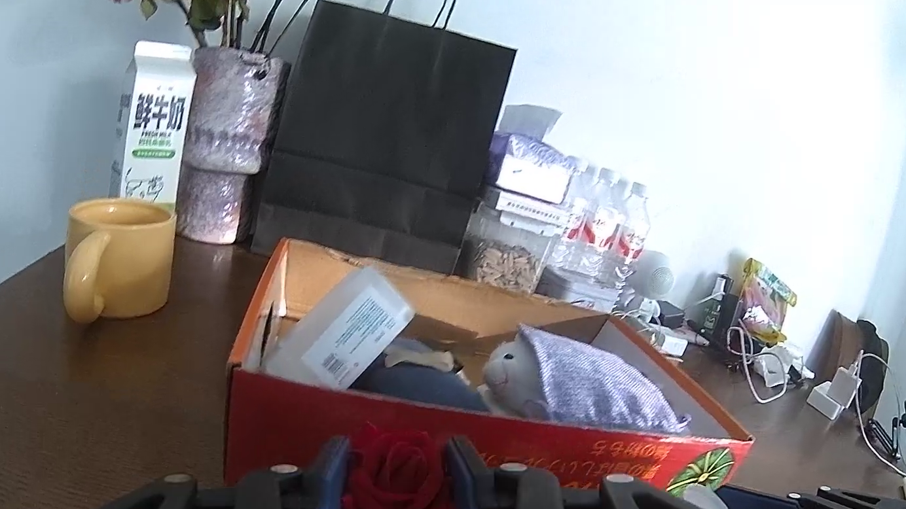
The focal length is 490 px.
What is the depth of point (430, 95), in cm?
53.6
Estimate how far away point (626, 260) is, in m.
0.71
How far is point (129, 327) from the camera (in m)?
0.34
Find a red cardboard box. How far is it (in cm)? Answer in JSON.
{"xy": [524, 443], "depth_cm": 22.5}
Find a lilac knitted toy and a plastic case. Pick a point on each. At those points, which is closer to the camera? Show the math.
Lilac knitted toy: at (587, 381), depth ≈ 30.0 cm
Plastic case: at (351, 329), depth ≈ 26.1 cm
Compare the depths: 26.1 < 30.0
Closer: plastic case
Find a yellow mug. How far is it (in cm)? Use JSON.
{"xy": [119, 267], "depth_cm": 32.3}
